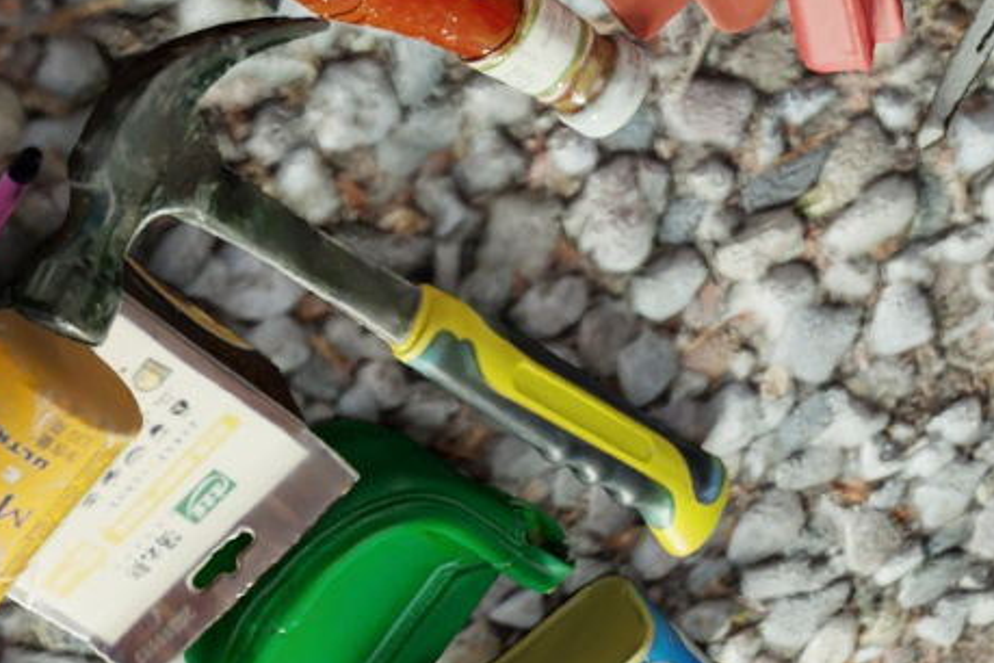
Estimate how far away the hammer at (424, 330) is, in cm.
69.3
